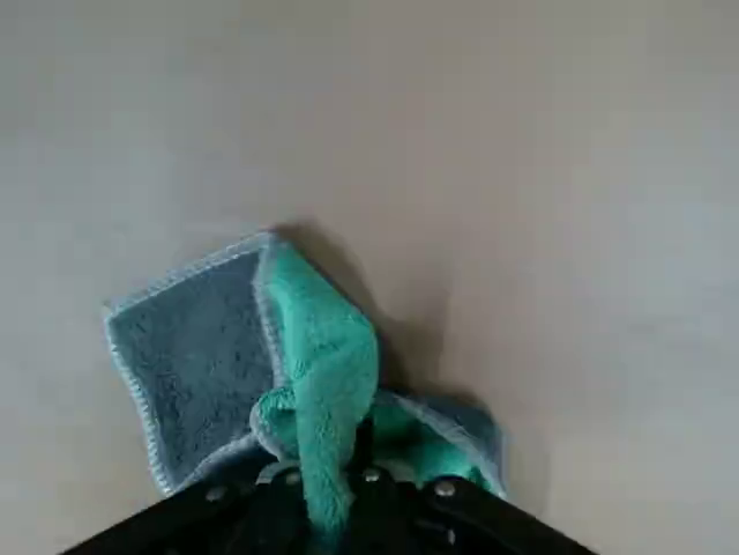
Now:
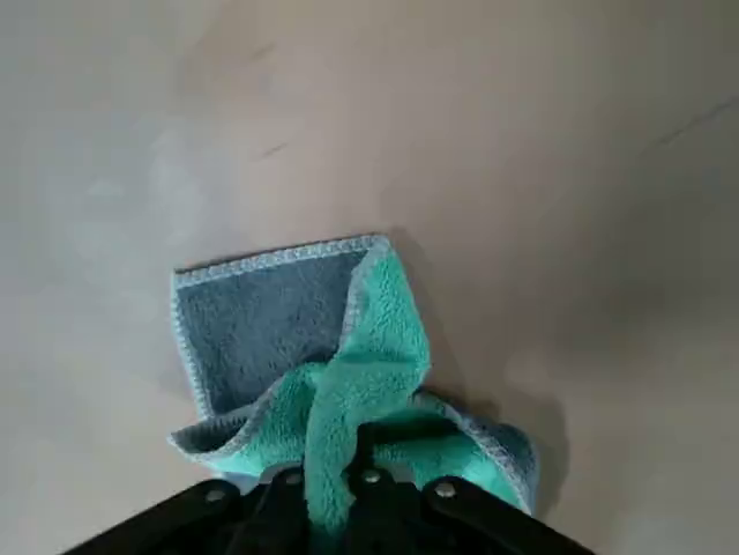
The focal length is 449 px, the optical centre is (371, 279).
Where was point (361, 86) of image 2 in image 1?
out of view
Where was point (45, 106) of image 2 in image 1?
out of view
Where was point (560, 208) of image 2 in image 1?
[89, 130]
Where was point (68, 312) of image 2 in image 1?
out of view
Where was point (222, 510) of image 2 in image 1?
on the gripper
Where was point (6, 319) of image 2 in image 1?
out of view
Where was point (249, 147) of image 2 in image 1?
out of view
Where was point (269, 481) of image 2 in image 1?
on the gripper
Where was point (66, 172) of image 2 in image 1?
out of view
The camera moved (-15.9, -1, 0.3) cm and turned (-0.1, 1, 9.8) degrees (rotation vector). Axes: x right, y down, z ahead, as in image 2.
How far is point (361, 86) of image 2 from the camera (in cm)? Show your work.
Match in image 1: out of view, so can't triangulate
Depth ≈ 13.2 cm
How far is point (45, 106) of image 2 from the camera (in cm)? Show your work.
Match in image 1: out of view, so can't triangulate
Depth ≈ 14.4 cm
